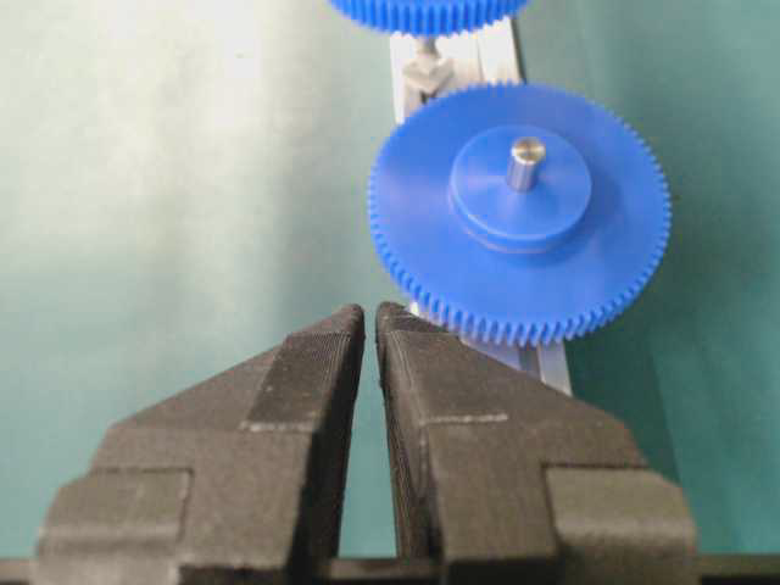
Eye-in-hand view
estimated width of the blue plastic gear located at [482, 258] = 11.9 cm.
